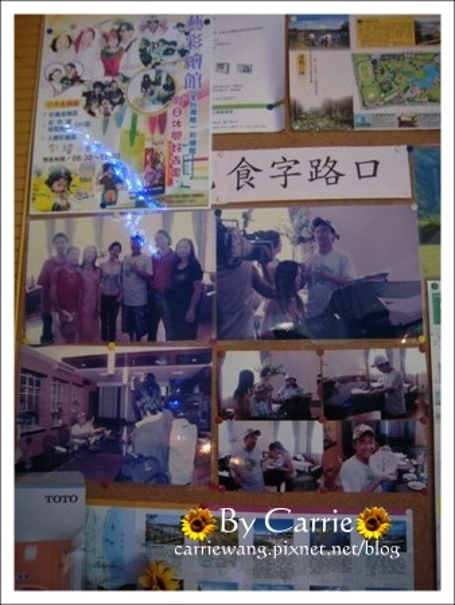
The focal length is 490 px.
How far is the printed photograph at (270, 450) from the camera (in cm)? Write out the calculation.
Endpoints: (218, 453), (323, 453)
Actual span ~ 15.5 cm
Span in pixels = 323 - 218 = 105 px
Distance = focal length * actual span / span in pixels = 490 * 15.5 / 105 = 72.3 cm
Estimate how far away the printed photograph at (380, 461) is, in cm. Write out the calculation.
Endpoints: (322, 458), (426, 457)
Actual span ~ 15.0 cm
Span in pixels = sqrt((426 - 322)**2 + (458 - 457)**2) = 104 px
Distance = focal length * actual span / span in pixels = 490 * 15.0 / 104 = 70.7 cm
